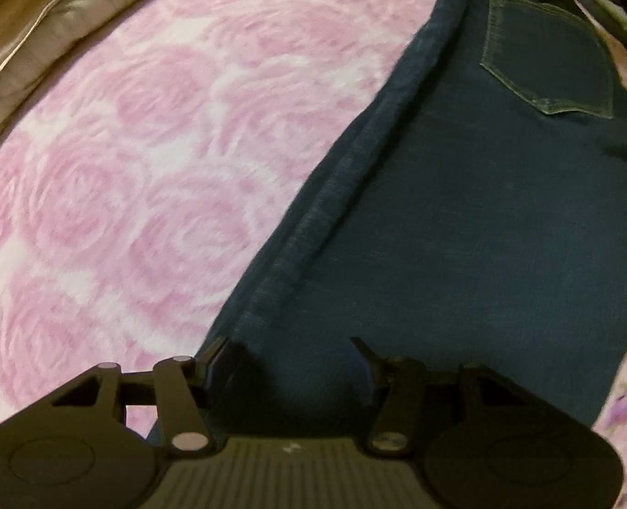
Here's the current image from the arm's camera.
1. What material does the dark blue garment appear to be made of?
The garment appears to be made of denim.
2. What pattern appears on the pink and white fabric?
A rose floral print
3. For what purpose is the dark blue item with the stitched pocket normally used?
Wearing as clothing
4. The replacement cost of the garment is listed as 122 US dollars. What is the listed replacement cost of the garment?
122 US dollars
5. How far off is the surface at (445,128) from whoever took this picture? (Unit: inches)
8in
